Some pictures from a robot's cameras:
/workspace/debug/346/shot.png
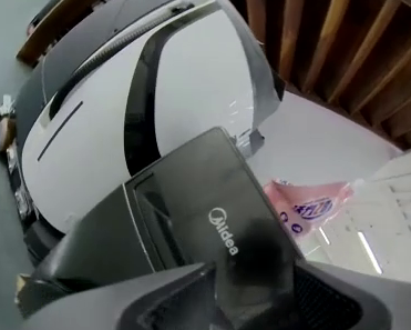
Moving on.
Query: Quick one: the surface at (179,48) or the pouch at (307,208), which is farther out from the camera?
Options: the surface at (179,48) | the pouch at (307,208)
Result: the surface at (179,48)
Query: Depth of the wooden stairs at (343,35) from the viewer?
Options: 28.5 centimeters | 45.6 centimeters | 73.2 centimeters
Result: 73.2 centimeters
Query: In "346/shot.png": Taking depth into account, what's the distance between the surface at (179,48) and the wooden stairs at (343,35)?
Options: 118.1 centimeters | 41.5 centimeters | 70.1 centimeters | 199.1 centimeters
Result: 118.1 centimeters
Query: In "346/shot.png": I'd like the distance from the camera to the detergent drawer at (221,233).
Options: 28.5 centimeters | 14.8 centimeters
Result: 14.8 centimeters
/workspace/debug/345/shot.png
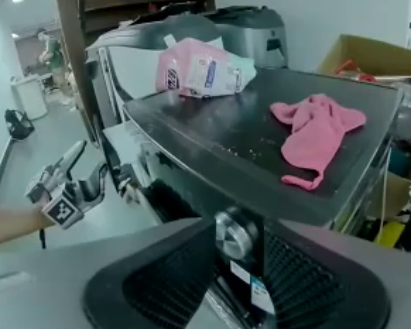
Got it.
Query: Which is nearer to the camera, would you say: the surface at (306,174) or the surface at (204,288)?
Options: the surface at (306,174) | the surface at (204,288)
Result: the surface at (204,288)
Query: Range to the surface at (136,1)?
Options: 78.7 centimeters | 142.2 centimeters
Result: 142.2 centimeters
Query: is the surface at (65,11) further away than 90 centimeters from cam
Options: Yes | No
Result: Yes
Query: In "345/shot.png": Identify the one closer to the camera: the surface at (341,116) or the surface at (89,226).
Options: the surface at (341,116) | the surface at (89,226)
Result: the surface at (341,116)
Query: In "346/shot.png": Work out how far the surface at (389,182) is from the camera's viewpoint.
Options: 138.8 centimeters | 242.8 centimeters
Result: 138.8 centimeters
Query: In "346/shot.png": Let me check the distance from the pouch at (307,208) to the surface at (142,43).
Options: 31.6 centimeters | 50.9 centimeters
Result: 50.9 centimeters
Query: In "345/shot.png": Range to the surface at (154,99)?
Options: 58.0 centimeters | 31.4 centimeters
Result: 58.0 centimeters
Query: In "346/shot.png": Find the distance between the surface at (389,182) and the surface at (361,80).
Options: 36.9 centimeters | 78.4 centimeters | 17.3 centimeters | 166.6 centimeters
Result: 166.6 centimeters
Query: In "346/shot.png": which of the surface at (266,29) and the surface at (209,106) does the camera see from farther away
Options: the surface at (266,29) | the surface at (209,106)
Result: the surface at (266,29)
